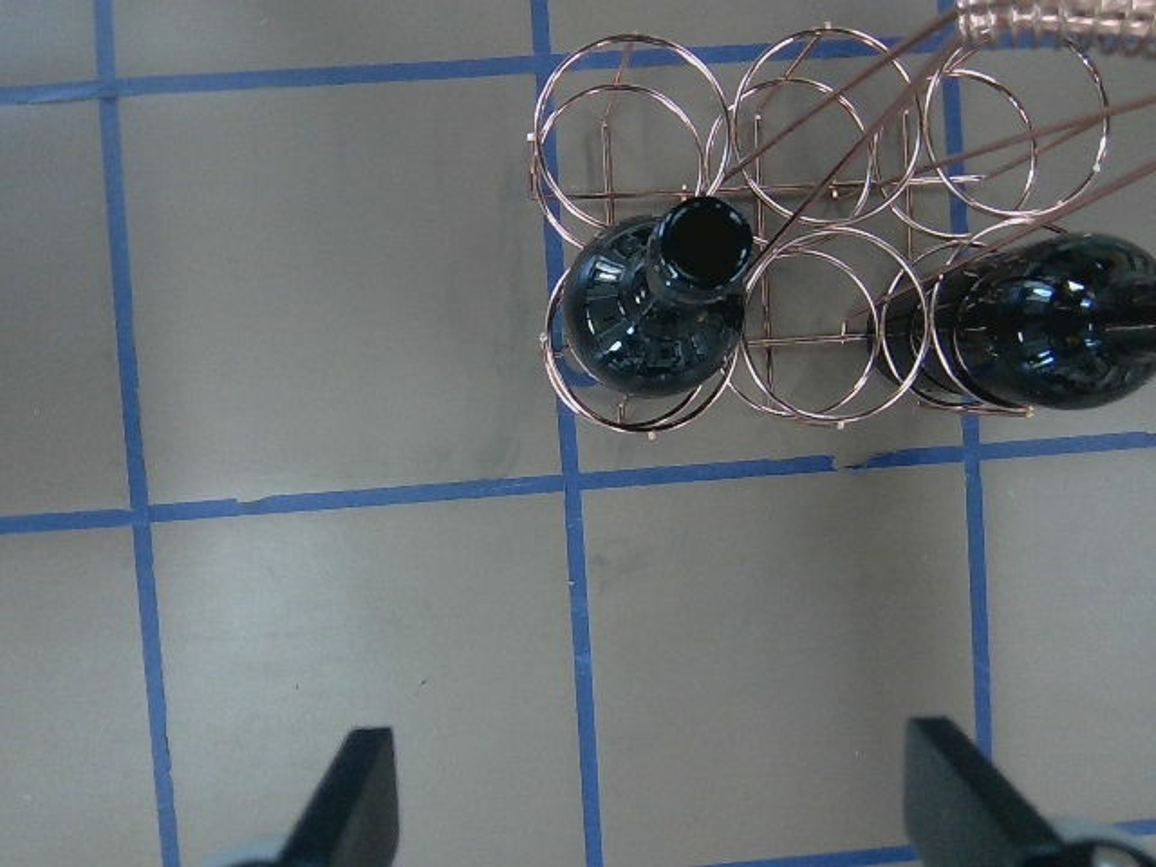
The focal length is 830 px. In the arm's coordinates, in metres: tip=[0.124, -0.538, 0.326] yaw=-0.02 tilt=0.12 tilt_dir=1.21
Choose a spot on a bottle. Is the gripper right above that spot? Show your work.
Bottle: pixel (663, 320)
Spot straight below the gripper: (583, 546)
Error right in the picture ≈ 0.023 m
Error up in the picture ≈ 0.102 m
Picture right, in the arm's axes = (cos(yaw), sin(yaw)) = (cos(-0.02), sin(-0.02)) = (1.000, -0.020)
Picture up, in the arm's axes = (-sin(yaw), cos(yaw)) = (0.020, 1.000)
Move = error right × picture right + error up × picture up = 0.023 × (1.000, -0.020) + 0.102 × (0.020, 1.000) = (0.025, 0.102) m
Goal = tip + move = (0.124, -0.538) + (0.025, 0.102) = (0.149, -0.436) m
Distance to move = √(0.025² + 0.102²) = 0.105 m
Lined up (within 0.02 m)? 0.105 ≥ 0.02, so no
